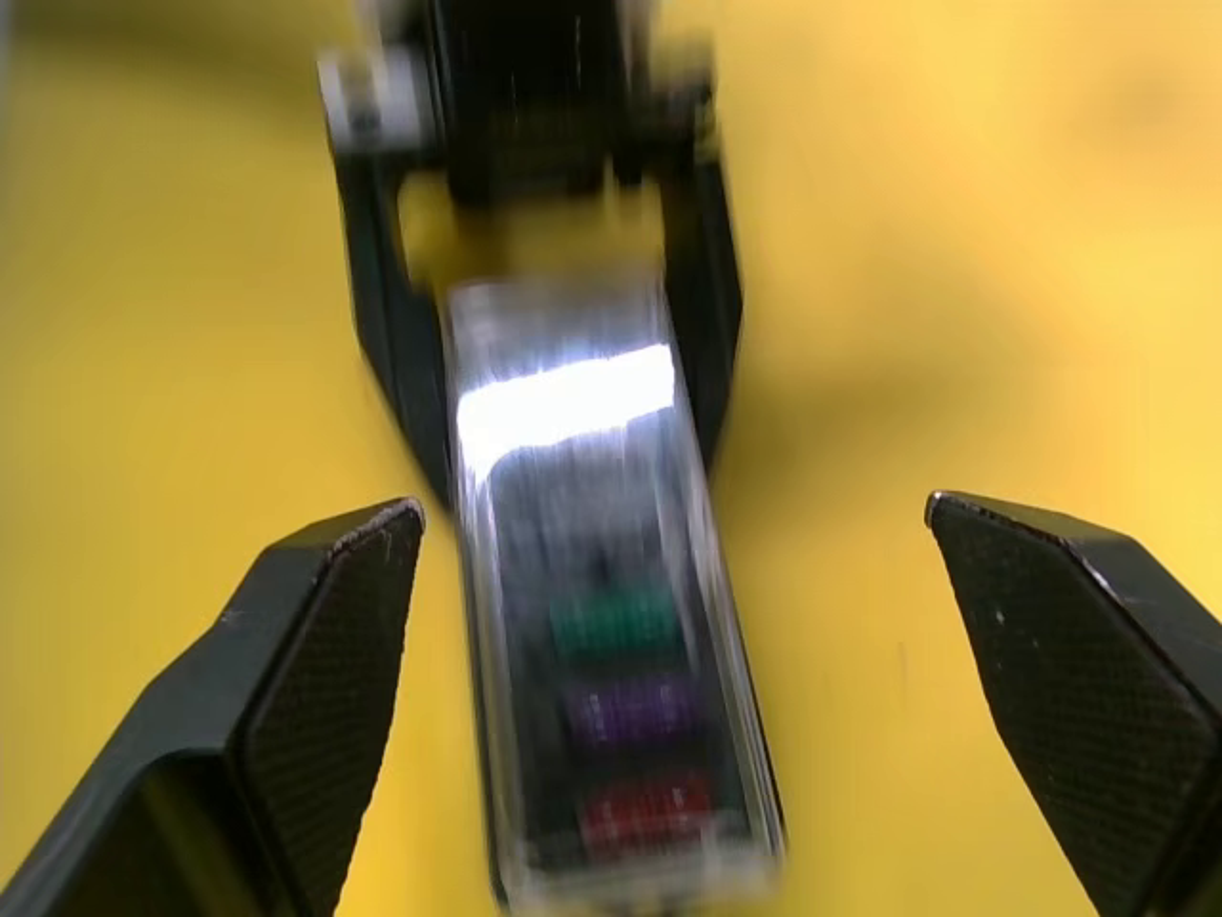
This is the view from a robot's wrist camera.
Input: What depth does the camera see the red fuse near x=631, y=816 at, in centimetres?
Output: approximately 10.6 cm
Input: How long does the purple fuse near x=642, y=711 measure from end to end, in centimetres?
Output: approximately 1.9 cm
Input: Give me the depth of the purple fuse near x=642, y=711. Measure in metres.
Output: approximately 0.111 m
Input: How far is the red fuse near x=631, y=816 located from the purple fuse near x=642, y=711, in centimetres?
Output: approximately 1.4 cm
